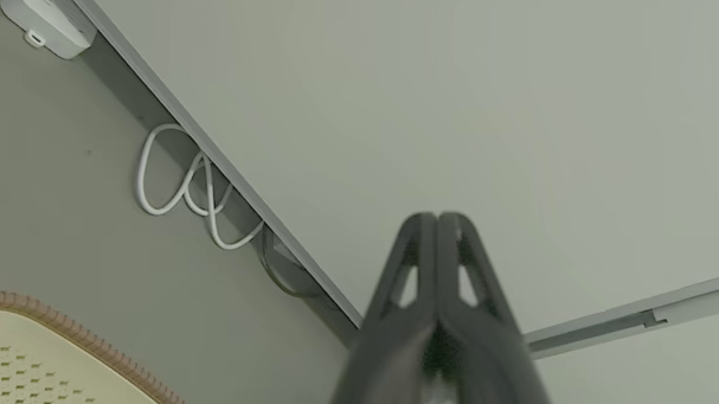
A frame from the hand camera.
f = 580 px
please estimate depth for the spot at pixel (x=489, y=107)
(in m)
0.662 metres
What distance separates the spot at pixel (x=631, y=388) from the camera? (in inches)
36.3 inches
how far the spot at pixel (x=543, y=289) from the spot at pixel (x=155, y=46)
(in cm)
60.0 centimetres
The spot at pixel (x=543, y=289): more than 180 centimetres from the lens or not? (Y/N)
N
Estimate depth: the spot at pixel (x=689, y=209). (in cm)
69.5 centimetres
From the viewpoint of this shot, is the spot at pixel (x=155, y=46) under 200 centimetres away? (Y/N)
Y
